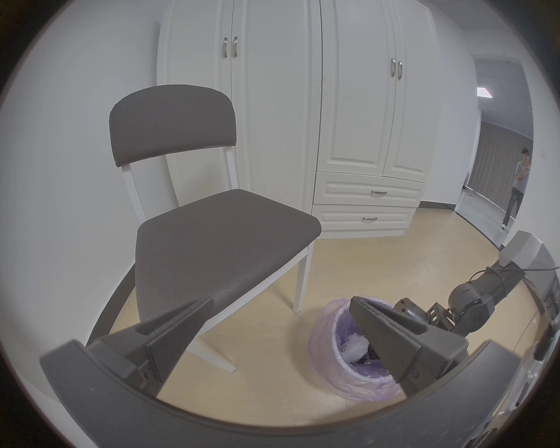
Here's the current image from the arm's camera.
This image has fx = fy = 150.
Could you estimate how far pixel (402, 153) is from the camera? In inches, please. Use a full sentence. The range from the camera to pixel (402, 153) is 25.9 inches.
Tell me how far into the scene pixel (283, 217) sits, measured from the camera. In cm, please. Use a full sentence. Pixel (283, 217) is at a depth of 35.0 centimeters.
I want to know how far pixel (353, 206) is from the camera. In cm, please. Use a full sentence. Looking through the camera, pixel (353, 206) is about 84.0 centimeters away.
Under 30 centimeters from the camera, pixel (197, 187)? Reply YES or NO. NO
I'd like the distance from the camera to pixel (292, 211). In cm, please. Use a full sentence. Pixel (292, 211) appears at a camera distance of 37.9 centimeters.
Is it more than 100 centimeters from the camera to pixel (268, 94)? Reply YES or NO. NO
